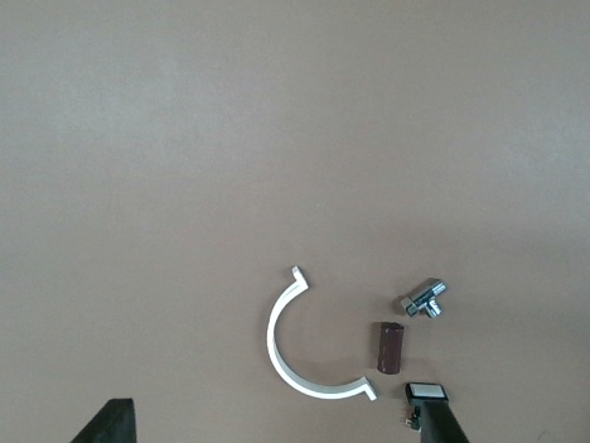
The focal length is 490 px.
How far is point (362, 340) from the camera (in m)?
0.644
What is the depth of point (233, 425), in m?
0.662
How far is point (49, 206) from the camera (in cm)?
61.3
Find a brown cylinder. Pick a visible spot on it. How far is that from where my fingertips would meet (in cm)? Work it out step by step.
Where the fingertips would meet: pixel (278, 428), depth ≈ 16.4 cm
Brown cylinder: pixel (390, 345), depth ≈ 62.1 cm
Ahead = object depth - fingertip depth = 62.1 - 16.4 = 45.7 cm
Right of the fingertips ≈ 11.3 cm
Down from the fingertips ≈ 6.6 cm
Total distance = √(ahead² + right² + down²) = √(45.7² + 11.3² + 6.6²) = 47.5 cm
